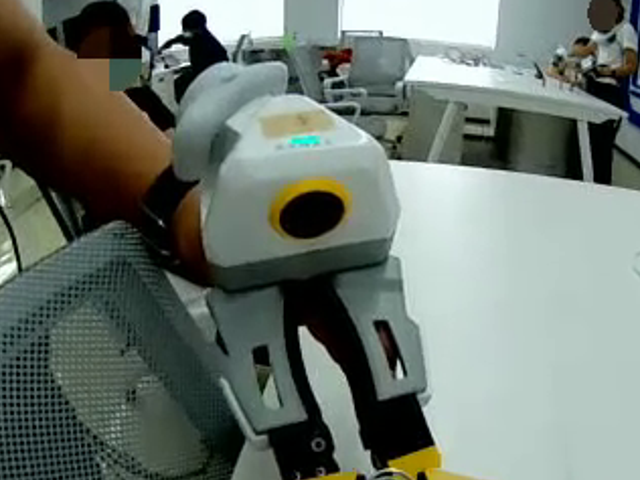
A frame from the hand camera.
**The spot at (148, 335) or the spot at (43, 418), which one's closer?**
the spot at (43, 418)

**Is the spot at (553, 90) more remote from the camera than the spot at (266, 165)? Yes or no?**
yes

**Given 7 centimetres, is the spot at (379, 377) nearer the camera than that? Yes or no?**
no

